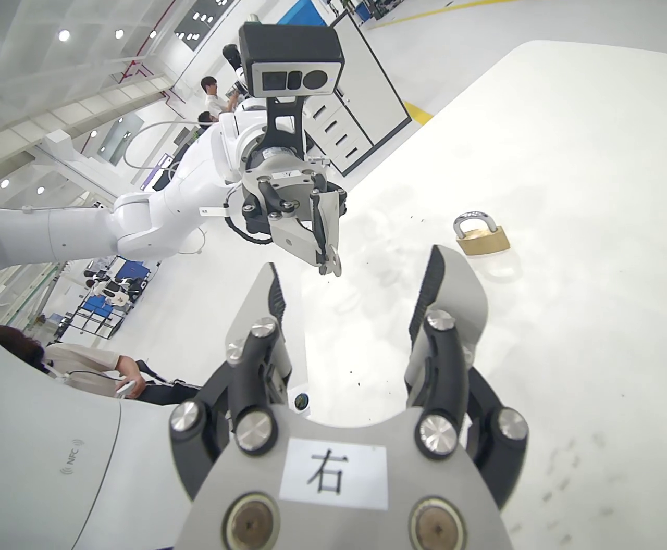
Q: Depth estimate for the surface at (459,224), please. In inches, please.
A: Maybe 9.7 inches.
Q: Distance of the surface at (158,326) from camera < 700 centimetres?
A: Yes.
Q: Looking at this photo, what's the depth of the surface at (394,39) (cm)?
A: The camera is 384.8 centimetres from the surface at (394,39).
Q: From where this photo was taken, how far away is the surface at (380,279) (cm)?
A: Looks like 35.7 centimetres.
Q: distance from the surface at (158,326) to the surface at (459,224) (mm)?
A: Approximately 4375 millimetres.
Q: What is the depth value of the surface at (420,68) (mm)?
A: Close to 2642 millimetres.
